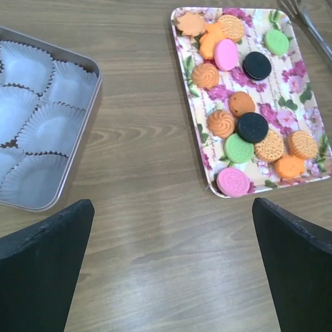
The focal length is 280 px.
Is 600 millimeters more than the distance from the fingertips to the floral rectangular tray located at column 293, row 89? yes
